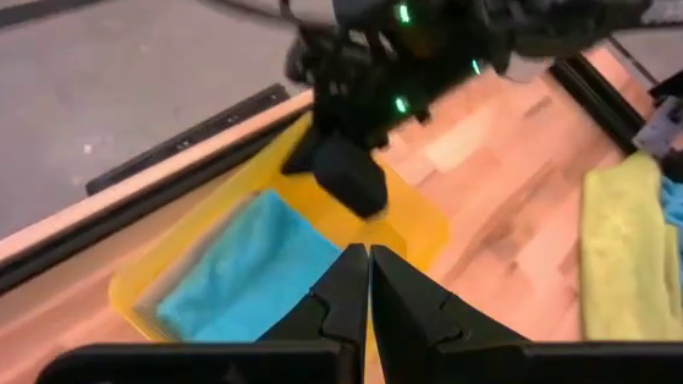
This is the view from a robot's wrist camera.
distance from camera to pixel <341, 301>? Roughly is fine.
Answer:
3 in.
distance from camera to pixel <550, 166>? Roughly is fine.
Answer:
22 in.
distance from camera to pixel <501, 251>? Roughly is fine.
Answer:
19 in.
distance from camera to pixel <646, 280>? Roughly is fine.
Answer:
21 in.
